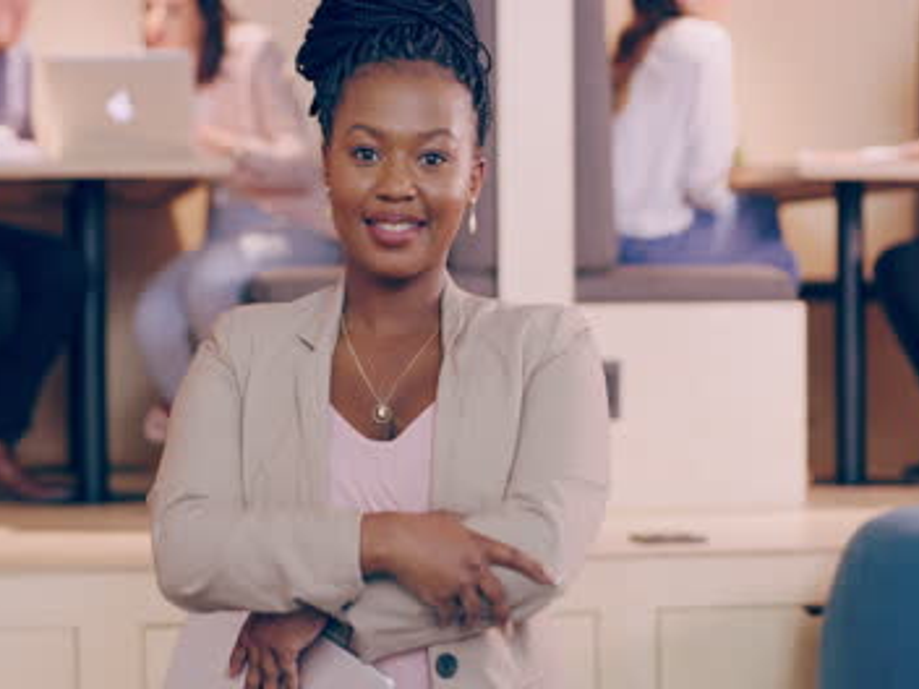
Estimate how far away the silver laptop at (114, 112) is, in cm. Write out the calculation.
Endpoints: (34, 105), (193, 105)
Actual span ≈ 32.5 cm
Span in the image = 193 - 34 = 159 px
Focal length ≈ 1570 px
Distance = focal length * actual span / span in the image = 1570 * 32.5 / 159 = 320.9 cm
